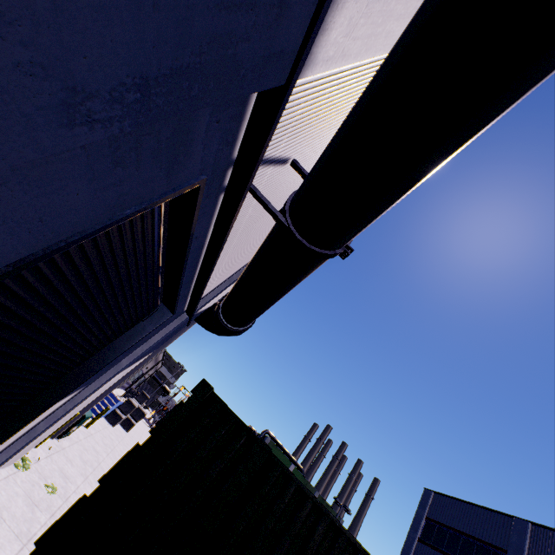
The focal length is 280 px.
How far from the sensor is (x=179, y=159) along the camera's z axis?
232 cm

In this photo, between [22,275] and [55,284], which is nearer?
[22,275]

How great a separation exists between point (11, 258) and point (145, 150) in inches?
45.7

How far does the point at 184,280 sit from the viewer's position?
212 inches

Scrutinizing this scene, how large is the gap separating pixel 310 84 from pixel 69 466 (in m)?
12.1

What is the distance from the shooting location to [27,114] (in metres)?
1.08

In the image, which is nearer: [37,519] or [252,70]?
[252,70]

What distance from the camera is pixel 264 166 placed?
12.4 feet

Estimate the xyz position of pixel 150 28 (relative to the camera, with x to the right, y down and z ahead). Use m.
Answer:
(-0.53, -1.03, 1.15)

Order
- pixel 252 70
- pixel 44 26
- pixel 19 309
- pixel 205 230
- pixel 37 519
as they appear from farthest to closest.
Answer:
1. pixel 37 519
2. pixel 205 230
3. pixel 19 309
4. pixel 252 70
5. pixel 44 26

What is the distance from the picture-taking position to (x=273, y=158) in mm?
3787

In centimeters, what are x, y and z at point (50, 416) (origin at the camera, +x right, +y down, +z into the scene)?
(-505, 310, 618)

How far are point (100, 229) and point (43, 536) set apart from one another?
8.92 feet

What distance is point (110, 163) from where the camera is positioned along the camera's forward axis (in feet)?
6.04

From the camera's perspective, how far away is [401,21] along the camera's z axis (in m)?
2.80

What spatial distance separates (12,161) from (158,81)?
2.43 ft

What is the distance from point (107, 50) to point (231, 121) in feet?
4.77

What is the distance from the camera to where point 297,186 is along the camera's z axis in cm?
604

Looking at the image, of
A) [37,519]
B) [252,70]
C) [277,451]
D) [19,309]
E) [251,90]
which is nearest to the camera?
[252,70]

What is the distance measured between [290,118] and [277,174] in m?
1.24

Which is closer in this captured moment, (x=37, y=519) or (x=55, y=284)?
(x=55, y=284)

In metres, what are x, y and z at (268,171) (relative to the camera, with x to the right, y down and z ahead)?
(-0.13, -1.54, 4.03)

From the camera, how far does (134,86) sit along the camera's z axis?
4.27 ft
